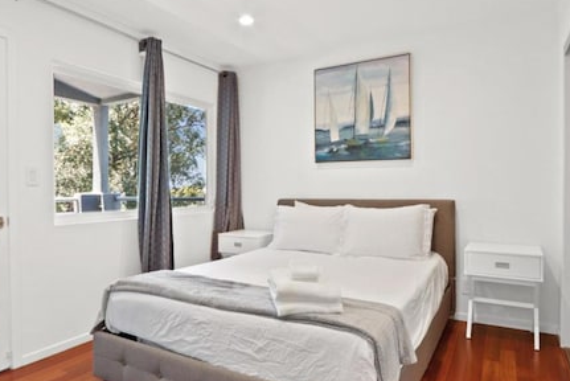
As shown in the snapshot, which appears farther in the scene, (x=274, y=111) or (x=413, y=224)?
(x=274, y=111)

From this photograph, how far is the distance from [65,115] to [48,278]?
1203mm

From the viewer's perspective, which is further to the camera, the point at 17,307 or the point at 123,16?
the point at 123,16

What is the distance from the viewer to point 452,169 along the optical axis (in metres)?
3.46

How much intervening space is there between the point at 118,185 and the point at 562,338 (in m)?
3.67

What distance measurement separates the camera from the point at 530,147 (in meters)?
3.18

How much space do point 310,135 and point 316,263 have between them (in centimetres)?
160

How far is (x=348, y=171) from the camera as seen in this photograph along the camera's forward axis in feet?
12.8

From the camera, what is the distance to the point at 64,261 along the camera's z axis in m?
2.77

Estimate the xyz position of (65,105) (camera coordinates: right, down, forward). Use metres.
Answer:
(-1.67, -0.65, 2.89)

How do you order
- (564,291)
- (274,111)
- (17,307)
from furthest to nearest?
(274,111)
(564,291)
(17,307)

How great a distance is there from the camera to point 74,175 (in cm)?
296

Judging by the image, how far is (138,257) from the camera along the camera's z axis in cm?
333

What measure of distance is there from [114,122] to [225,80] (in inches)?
58.8

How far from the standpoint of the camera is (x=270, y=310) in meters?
1.78

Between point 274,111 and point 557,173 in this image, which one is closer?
point 557,173

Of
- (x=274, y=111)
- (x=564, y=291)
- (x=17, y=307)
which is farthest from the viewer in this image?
(x=274, y=111)

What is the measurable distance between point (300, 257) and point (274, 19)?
205 centimetres

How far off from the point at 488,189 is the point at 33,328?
3.63 m

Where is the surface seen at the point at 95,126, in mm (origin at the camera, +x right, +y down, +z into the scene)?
(-1559, -528, 3141)

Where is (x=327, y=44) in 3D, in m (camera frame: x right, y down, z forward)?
(0.42, -1.46, 3.86)

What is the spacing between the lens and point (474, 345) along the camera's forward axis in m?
2.91

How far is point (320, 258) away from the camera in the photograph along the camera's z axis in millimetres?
3116
